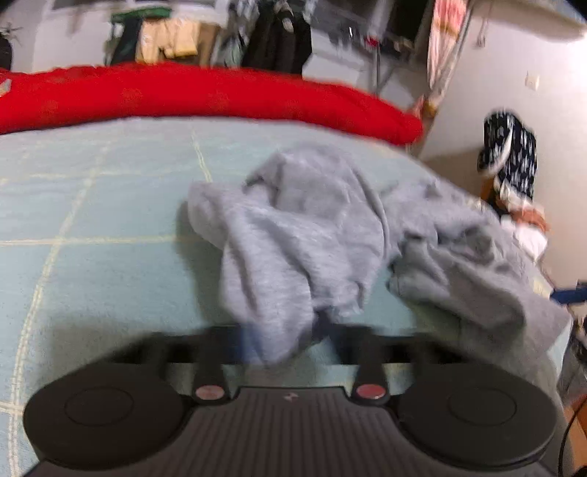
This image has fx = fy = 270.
### depth of the pale green bed sheet at (x=92, y=220)
21.1 cm or so.

### From the camera's point of view, is the surface at (x=372, y=128) or the surface at (x=168, y=30) farther away?
My answer is the surface at (x=168, y=30).

### Between the surface at (x=304, y=61) and the pale green bed sheet at (x=92, y=220), what's the distance?
approx 208.6 cm

### Depth of the surface at (x=478, y=112) from the viewer?
It's roughly 133.8 cm from the lens.

### Need depth of the surface at (x=304, y=61) from the camera.
Somewhere near 173.9 cm.

